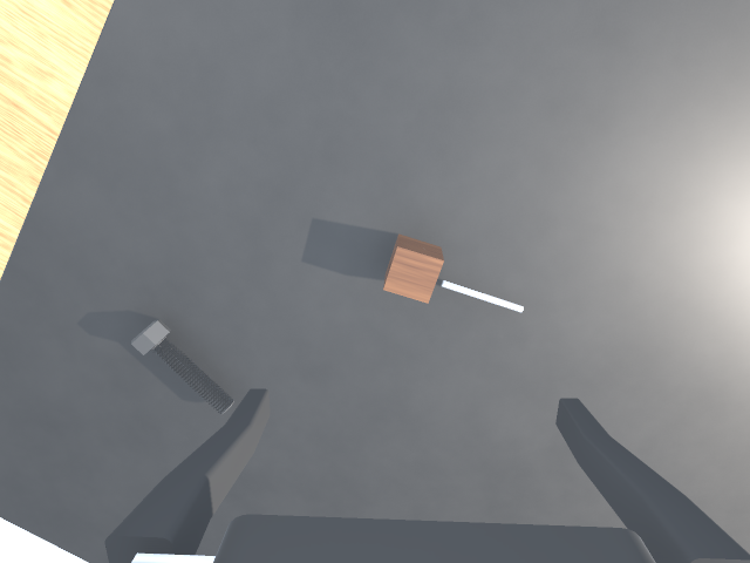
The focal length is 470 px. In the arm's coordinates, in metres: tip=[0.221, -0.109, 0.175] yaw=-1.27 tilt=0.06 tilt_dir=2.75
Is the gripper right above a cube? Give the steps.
Cube: pixel (414, 269)
Going straight down, the gripper lands at: (411, 267)
Offset right in the picture: about 0.003 m
Offset up in the picture: about -0.002 m
Picture right, in the arm's axes = (cos(yaw), sin(yaw)) = (cos(-1.27), sin(-1.27)) = (0.296, -0.955)
Picture up, in the arm's axes = (-sin(yaw), cos(yaw)) = (0.955, 0.296)
Move = offset right * picture right + offset up * picture up = 0.003 * (0.296, -0.955) + (-0.002) * (0.955, 0.296) = (-0.001, -0.003) m
Goal = tip + move = (0.221, -0.109) + (-0.001, -0.003) = (0.220, -0.112) m
Length of the move = sqrt((-0.001)^2 + (-0.003)^2) = 0.003 m
Lined up (within 0.02 m)? 0.003 < 0.02, so yes
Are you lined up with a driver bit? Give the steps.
Driver bit: pixel (482, 296)
Going straight down, the gripper lands at: (411, 267)
Offset right in the picture: about 0.054 m
Offset up in the picture: about -0.029 m
Picture right, in the arm's axes = (cos(yaw), sin(yaw)) = (cos(-1.27), sin(-1.27)) = (0.296, -0.955)
Picture up, in the arm's axes = (-sin(yaw), cos(yaw)) = (0.955, 0.296)
Move = offset right * picture right + offset up * picture up = 0.054 * (0.296, -0.955) + (-0.029) * (0.955, 0.296) = (-0.012, -0.060) m
Goal = tip + move = (0.221, -0.109) + (-0.012, -0.060) = (0.209, -0.169) m
Length of the move = sqrt((-0.012)^2 + (-0.060)^2) = 0.061 m
Lined up (within 0.02 m)? 0.061 >= 0.02, so no
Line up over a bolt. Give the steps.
Bolt: pixel (182, 365)
Going straight down, the gripper lands at: (411, 267)
Offset right in the picture: about -0.174 m
Offset up in the picture: about -0.094 m
Picture right, in the arm's axes = (cos(yaw), sin(yaw)) = (cos(-1.27), sin(-1.27)) = (0.296, -0.955)
Picture up, in the arm's axes = (-sin(yaw), cos(yaw)) = (0.955, 0.296)
Move = offset right * picture right + offset up * picture up = -0.174 * (0.296, -0.955) + (-0.094) * (0.955, 0.296) = (-0.141, 0.138) m
Goal = tip + move = (0.221, -0.109) + (-0.141, 0.138) = (0.080, 0.029) m
Length of the move = sqrt((-0.141)^2 + 0.138^2) = 0.197 m
Already lined up (within 0.02 m)? 0.197 >= 0.02, so no
